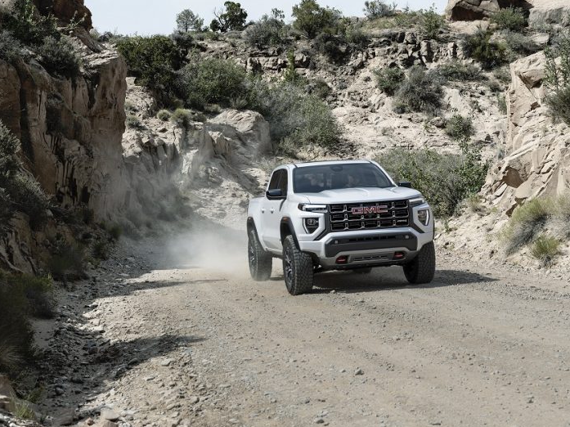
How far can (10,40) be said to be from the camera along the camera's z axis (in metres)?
21.4

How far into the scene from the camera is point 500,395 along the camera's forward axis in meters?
6.06

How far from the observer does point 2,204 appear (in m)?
11.2

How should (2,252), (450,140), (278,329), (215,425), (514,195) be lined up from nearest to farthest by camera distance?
1. (215,425)
2. (278,329)
3. (2,252)
4. (514,195)
5. (450,140)

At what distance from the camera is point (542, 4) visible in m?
53.5

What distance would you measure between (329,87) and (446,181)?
1184 inches

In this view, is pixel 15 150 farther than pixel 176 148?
No

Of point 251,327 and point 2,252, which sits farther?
point 2,252

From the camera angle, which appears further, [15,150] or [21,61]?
[21,61]

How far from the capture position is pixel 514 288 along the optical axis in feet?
39.1

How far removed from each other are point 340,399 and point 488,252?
37.6 ft

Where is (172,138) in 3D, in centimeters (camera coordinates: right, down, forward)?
(-486, -324, 3372)

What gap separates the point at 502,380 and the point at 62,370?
16.4ft

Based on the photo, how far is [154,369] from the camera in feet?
26.8

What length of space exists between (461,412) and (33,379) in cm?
484

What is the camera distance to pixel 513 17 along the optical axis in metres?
50.1

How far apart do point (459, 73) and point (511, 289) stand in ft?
123

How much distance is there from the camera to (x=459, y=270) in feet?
49.6

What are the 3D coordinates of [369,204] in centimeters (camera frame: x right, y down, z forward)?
(134, -15, 1232)

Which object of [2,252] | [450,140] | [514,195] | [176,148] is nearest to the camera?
[2,252]

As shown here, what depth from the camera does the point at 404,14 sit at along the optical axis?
188 ft

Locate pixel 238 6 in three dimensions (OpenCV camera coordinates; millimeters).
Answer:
(-3875, -17180, 64317)

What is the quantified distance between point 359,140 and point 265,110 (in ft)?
18.7
